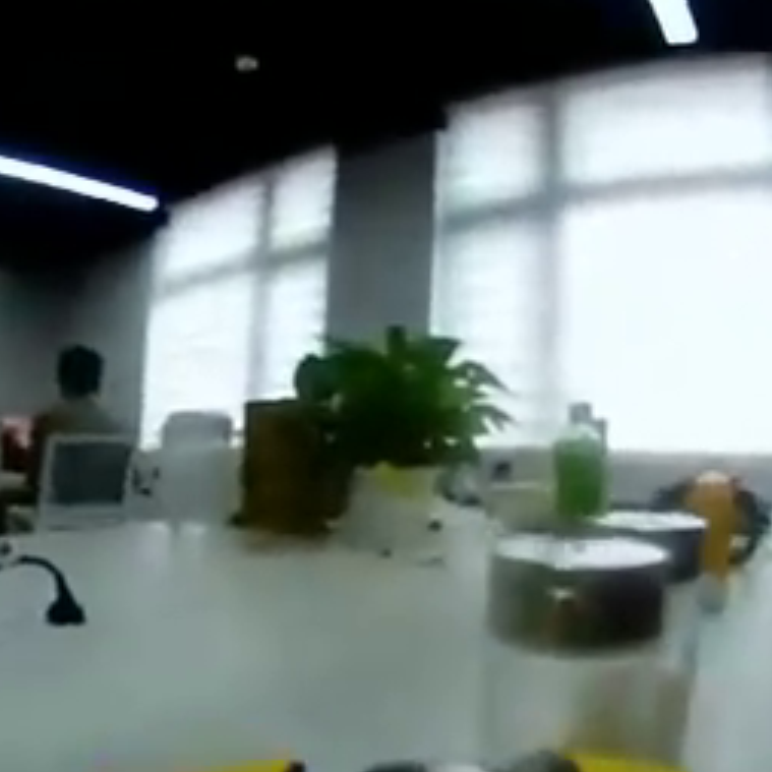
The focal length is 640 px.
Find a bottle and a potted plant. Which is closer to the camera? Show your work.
Bottle: pixel (584, 447), depth ≈ 73.4 cm
Potted plant: pixel (401, 407), depth ≈ 102.2 cm
Compare the depths: 73.4 < 102.2
Closer to the camera: bottle
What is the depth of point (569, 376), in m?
2.611
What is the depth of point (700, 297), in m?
2.298
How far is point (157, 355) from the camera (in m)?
4.126
